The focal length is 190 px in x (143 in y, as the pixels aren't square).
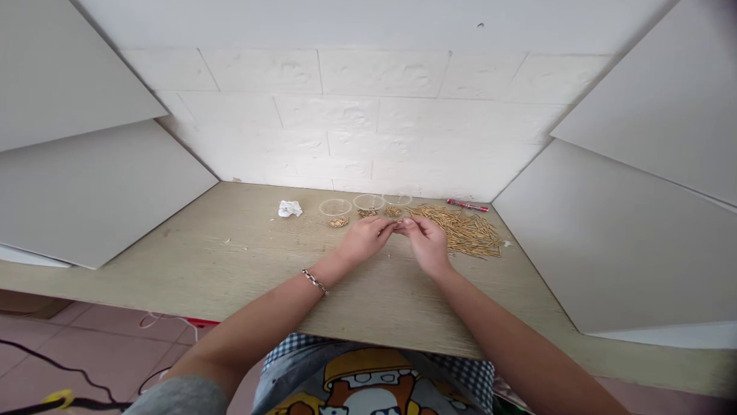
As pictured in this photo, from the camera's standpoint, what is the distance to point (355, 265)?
288 mm

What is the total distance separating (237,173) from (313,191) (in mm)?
236

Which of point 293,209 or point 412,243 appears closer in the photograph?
point 412,243

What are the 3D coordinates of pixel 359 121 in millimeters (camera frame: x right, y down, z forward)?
(-18, -224, 381)

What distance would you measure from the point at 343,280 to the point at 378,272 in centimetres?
6.2

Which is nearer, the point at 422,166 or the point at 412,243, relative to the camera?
the point at 412,243

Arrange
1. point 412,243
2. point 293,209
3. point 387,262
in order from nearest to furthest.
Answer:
point 412,243 < point 387,262 < point 293,209

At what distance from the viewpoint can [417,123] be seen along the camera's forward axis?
1.219ft

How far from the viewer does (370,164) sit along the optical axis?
470mm

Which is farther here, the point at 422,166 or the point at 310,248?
the point at 422,166

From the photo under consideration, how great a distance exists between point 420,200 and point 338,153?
26.9 centimetres

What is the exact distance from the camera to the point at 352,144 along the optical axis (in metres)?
0.426

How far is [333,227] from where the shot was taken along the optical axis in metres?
0.422

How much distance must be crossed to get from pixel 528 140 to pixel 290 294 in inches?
21.13

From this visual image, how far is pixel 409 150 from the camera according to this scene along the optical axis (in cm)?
42.6

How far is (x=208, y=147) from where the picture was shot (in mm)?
472

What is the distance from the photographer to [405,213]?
47.6 cm

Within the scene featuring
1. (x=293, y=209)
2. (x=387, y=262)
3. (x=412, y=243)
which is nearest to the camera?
(x=412, y=243)

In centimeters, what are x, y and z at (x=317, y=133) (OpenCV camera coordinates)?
(-11.1, -21.1, 40.8)

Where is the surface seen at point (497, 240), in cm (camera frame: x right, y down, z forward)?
(27.2, 9.2, 41.9)

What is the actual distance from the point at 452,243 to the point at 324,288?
0.915ft

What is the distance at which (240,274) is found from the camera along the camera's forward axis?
0.320 metres

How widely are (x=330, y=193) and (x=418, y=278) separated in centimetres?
35.4
